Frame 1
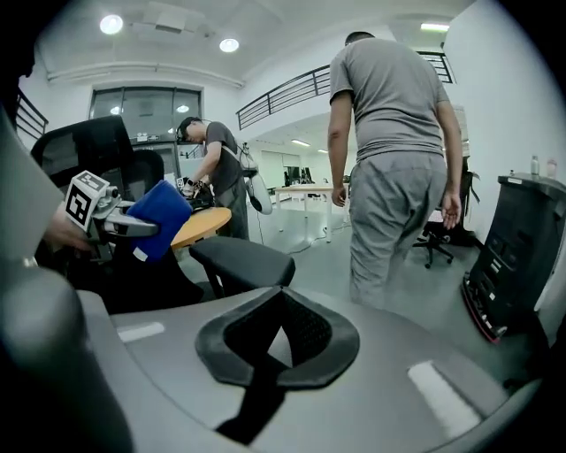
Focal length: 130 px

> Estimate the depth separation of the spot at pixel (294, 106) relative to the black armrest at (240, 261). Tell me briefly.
Roughly 2.67 m.
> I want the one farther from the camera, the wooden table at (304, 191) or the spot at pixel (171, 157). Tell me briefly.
The spot at pixel (171, 157) is the more distant one.
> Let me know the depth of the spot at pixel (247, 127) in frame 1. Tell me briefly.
Its depth is about 4.05 m.
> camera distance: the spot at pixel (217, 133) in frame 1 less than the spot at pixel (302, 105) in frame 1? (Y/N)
Y
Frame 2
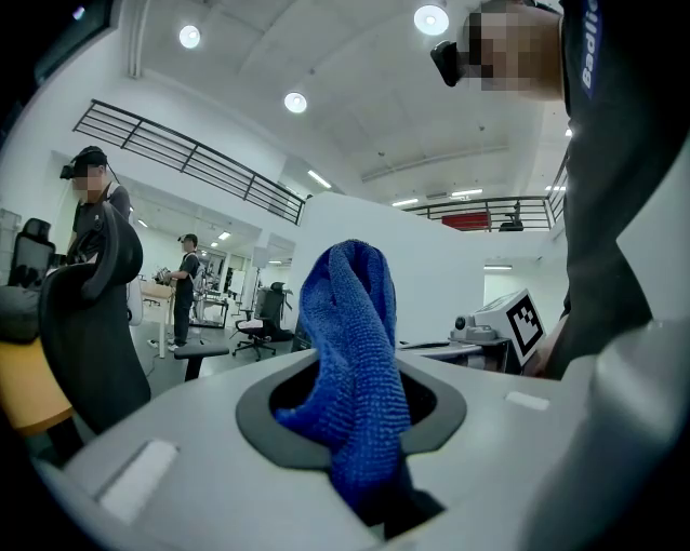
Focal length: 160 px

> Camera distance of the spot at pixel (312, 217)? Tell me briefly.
Roughly 4.00 m from the viewpoint.
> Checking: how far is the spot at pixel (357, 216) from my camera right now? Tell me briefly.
It's about 3.02 m away.
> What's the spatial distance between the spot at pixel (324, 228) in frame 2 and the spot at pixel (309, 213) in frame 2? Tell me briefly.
Around 0.96 m, point to point.
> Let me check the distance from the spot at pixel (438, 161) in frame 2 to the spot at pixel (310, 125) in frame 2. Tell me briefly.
About 4.39 m.
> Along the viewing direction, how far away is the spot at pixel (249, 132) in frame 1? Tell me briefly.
Close to 4.04 m.
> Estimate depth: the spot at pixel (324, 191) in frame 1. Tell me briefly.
Approximately 1.64 m.
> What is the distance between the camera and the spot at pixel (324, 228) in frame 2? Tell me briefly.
Close to 3.55 m.
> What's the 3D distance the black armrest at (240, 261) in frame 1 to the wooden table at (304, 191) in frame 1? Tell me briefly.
Just about 1.77 m.
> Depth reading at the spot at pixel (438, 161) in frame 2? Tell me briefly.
Maybe 4.31 m.
